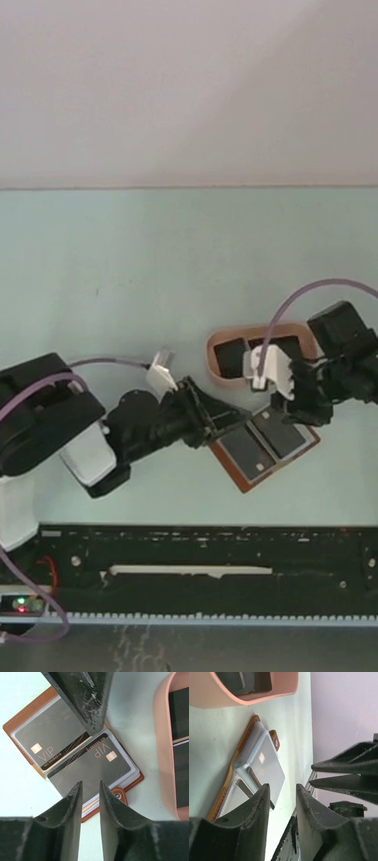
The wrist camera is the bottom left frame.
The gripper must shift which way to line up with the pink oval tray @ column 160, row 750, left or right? Right
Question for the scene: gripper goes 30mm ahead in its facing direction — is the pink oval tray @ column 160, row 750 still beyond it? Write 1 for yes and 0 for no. 1
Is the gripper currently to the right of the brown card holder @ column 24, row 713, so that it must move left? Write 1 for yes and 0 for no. 1
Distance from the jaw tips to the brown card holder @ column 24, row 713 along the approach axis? 0.090m
